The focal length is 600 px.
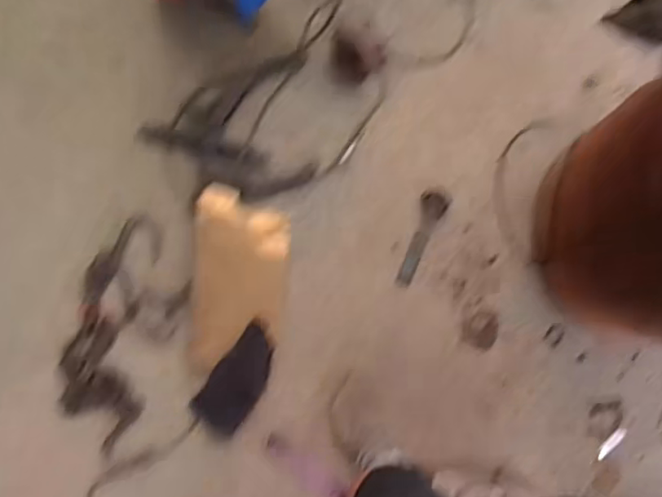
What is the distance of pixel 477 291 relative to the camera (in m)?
1.452

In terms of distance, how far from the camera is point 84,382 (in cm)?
143.3

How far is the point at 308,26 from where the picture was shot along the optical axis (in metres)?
1.434

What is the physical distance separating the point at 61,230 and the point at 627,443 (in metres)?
1.510

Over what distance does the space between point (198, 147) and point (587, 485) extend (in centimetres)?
126.3

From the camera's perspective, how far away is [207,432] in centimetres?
143.4

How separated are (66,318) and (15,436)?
29.0 cm

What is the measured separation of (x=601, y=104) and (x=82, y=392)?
55.47 inches

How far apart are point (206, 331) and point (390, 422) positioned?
47.1 centimetres

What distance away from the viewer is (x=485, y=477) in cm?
143.7

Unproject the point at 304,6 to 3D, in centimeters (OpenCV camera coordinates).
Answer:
(-4.9, -54.6, 144.9)

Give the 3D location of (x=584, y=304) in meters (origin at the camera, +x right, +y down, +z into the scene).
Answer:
(0.541, 0.119, 1.215)

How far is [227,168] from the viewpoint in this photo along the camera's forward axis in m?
1.456

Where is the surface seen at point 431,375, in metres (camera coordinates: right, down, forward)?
(0.247, 0.309, 1.421)

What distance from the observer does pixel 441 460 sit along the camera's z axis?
140.8 cm

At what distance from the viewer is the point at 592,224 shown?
112.7cm

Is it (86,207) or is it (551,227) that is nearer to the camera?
(551,227)

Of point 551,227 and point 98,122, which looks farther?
point 98,122

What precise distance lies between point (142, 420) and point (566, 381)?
1.028m

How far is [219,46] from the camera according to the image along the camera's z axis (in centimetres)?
146.2
